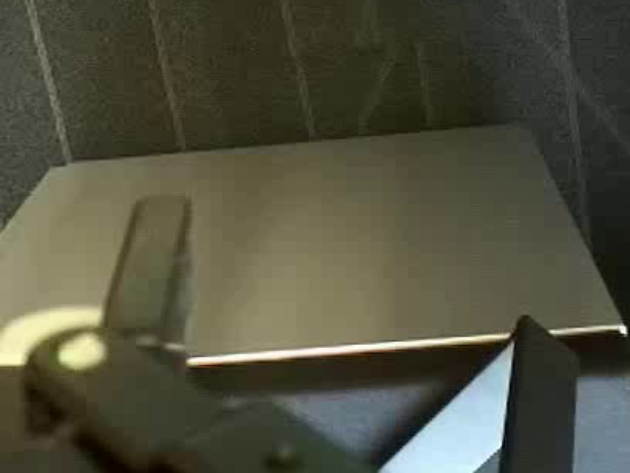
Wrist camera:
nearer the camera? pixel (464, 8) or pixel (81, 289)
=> Pixel (81, 289) is closer to the camera.
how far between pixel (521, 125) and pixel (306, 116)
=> Estimated: 0.26m.
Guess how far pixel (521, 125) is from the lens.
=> Close to 1.37m.
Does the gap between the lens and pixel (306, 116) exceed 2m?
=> no
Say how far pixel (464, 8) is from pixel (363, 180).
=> It comes to 0.27m.
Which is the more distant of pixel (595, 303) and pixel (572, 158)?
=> Pixel (572, 158) is the farther one.
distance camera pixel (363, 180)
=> It's 1.22m away.
